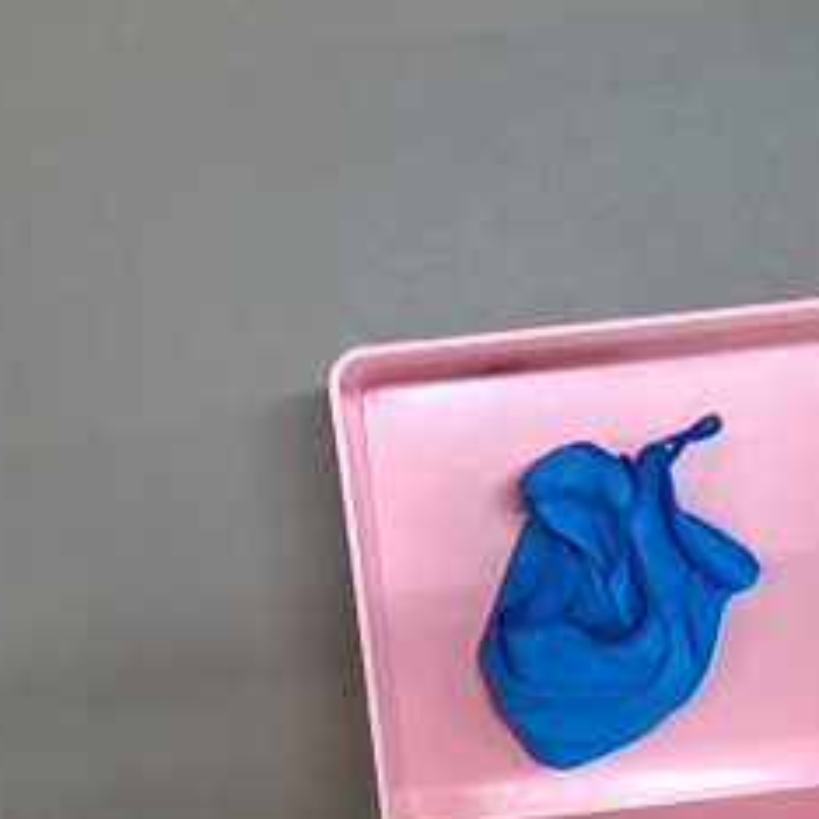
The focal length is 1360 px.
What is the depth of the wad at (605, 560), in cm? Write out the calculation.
True size ≈ 13.8 cm
Opposite edges: (574, 442), (651, 730)
Size in pixels = √((651 - 574)² + (730 - 442)²) = 298 px
Depth = focal length · true size / size in pixels = 1360 · 13.8 / 298 = 63.0 cm
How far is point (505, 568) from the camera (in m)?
0.64
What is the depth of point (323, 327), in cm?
62.7
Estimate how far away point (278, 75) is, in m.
0.61
